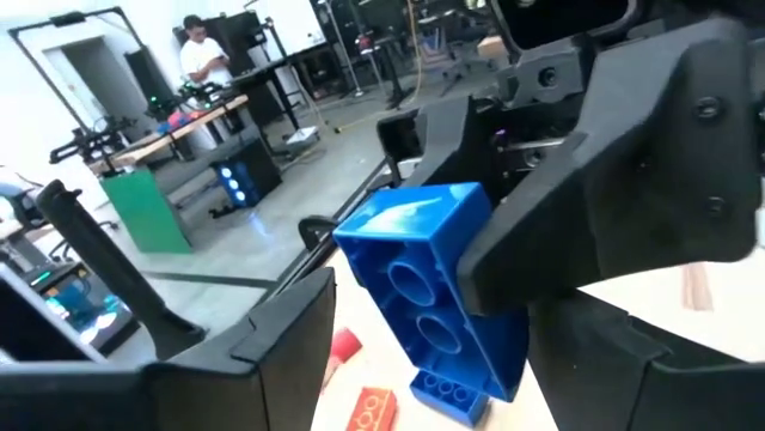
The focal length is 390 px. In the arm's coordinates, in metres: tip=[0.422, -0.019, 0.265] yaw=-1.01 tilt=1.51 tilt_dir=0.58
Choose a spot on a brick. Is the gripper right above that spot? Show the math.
Brick: at (420, 287)
Spot straight below the gripper: (421, 286)
Error right in the picture ≈ 0.001 m
Error up in the picture ≈ -0.016 m
Picture right, in the arm's axes = (cos(yaw), sin(yaw)) = (cos(-1.01), sin(-1.01)) = (0.532, -0.847)
Picture up, in the arm's axes = (-sin(yaw), cos(yaw)) = (0.847, 0.532)
Move = error right × picture right + error up × picture up = 0.001 × (0.532, -0.847) + (-0.016) × (0.847, 0.532) = (-0.013, -0.009) m
New position = tip + move = (0.422, -0.019) + (-0.013, -0.009) = (0.409, -0.028) m
Distance to move = √((-0.013)² + (-0.009)²) = 0.016 m
Lined up (within 0.02 m)? 0.016 < 0.02, so yes
